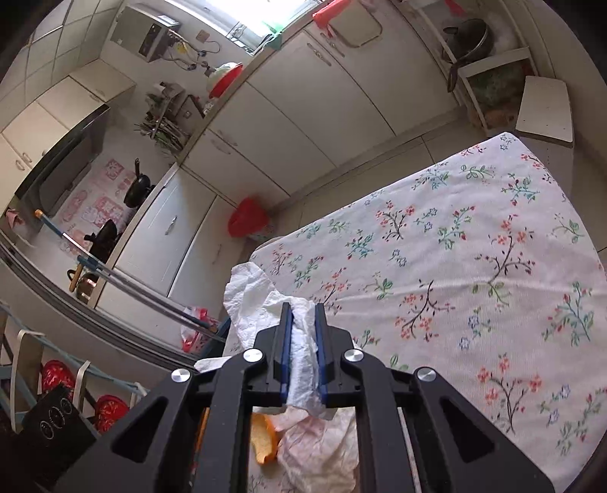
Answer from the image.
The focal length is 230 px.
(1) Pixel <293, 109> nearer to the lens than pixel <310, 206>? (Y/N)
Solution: Y
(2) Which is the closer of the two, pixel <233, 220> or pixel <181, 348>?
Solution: pixel <181, 348>
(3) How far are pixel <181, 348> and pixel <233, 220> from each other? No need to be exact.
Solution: 0.83 m
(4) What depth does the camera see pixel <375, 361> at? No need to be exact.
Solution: 0.08 m
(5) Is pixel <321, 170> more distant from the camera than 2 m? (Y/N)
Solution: N
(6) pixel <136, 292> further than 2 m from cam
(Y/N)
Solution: N
